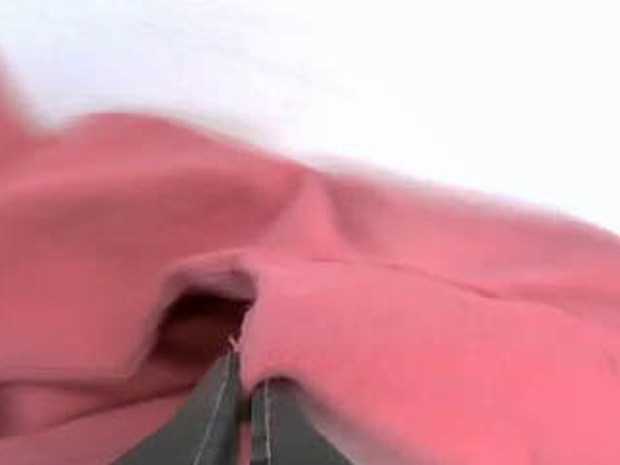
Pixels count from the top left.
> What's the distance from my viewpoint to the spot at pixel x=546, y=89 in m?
0.353 m
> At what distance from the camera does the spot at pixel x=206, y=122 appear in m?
0.334 m
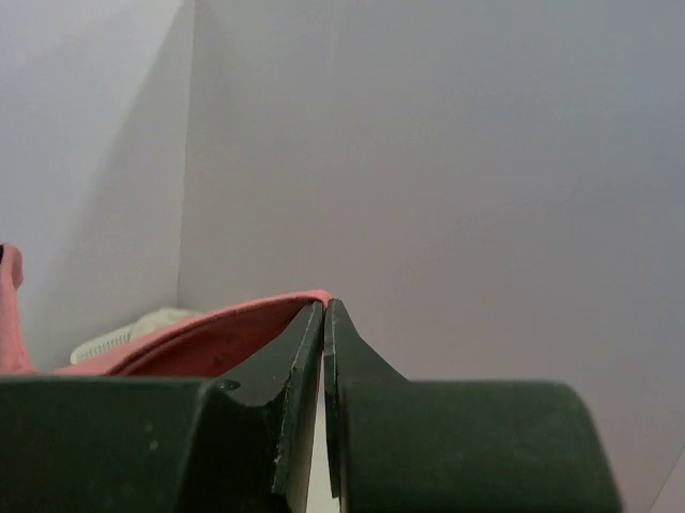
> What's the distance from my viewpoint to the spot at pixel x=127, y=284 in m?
1.070 m
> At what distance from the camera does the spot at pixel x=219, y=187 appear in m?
1.075 m
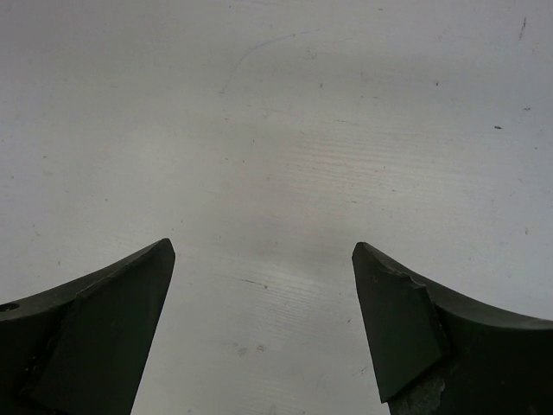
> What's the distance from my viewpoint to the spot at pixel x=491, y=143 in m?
0.233 m
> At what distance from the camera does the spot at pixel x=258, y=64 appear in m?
0.261 m
